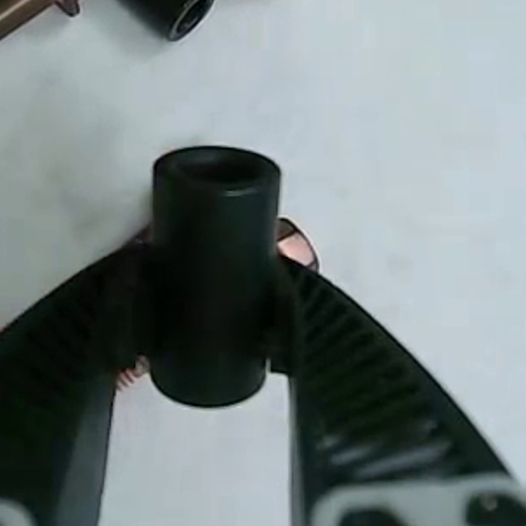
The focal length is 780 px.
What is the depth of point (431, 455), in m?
0.088
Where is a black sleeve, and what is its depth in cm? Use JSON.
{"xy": [214, 273], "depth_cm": 12.6}
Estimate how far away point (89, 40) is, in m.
0.199
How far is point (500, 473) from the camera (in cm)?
8.5
